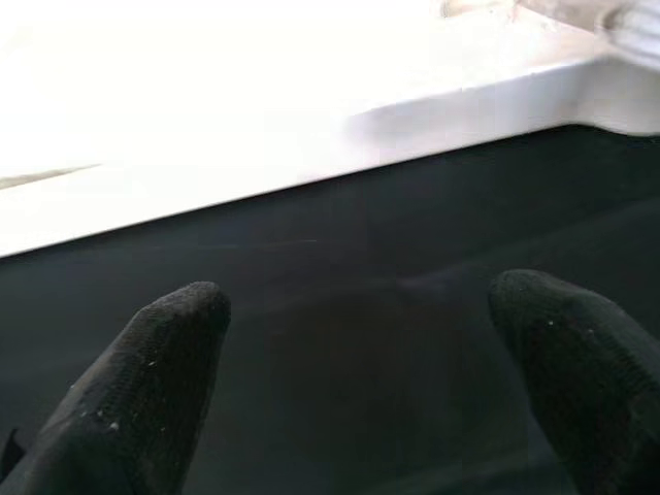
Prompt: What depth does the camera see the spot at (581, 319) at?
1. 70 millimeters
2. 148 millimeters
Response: 1

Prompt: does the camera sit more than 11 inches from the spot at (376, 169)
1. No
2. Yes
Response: 1

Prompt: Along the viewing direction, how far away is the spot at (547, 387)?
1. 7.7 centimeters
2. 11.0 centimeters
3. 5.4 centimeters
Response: 1

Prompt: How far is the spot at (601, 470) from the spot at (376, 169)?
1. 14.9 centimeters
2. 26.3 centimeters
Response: 1

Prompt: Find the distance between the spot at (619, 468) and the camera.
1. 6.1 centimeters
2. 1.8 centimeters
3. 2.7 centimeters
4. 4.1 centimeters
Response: 1

